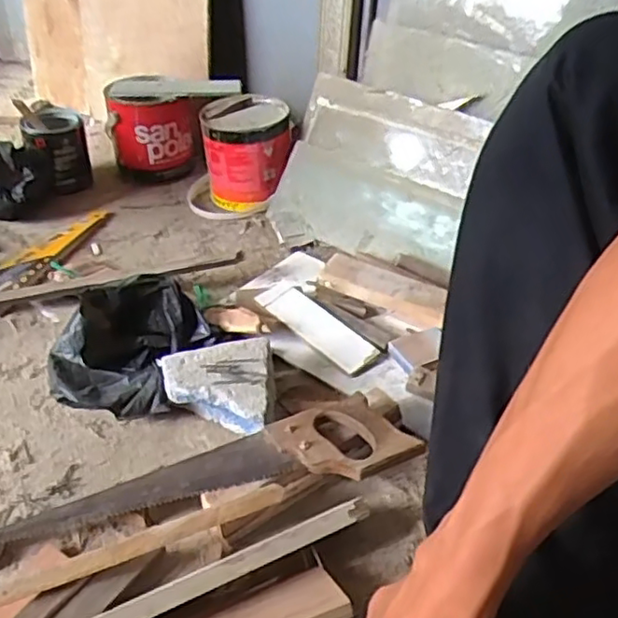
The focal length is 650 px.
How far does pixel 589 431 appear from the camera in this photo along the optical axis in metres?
0.306

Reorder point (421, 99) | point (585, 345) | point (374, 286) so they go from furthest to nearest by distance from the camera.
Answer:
point (421, 99) > point (374, 286) > point (585, 345)

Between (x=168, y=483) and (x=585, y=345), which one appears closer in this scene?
(x=585, y=345)

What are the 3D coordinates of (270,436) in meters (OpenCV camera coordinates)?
(-0.040, 0.131, 0.674)

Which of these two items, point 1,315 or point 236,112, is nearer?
point 1,315

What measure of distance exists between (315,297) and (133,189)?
45.8 cm

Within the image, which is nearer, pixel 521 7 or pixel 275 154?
pixel 521 7

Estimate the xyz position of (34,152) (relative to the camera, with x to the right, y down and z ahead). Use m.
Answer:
(-0.432, -0.246, 1.028)

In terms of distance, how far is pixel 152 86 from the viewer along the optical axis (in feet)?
3.730

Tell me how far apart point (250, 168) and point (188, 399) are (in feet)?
1.613

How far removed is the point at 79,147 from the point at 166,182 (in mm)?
159

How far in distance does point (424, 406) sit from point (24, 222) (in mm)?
710

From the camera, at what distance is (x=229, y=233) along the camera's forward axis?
3.564ft

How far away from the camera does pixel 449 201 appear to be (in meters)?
0.969

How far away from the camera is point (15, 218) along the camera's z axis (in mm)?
1061

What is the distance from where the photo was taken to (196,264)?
0.936 metres

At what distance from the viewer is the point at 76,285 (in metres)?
0.900

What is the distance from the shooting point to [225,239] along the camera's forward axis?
3.541ft

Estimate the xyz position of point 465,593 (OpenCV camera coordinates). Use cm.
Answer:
(8.0, 14.5, 33.3)

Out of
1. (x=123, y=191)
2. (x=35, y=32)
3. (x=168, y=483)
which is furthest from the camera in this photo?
(x=35, y=32)

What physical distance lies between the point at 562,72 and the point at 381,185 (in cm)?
69.5

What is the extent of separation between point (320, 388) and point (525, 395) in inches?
19.58

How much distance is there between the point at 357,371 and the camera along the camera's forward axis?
830 millimetres
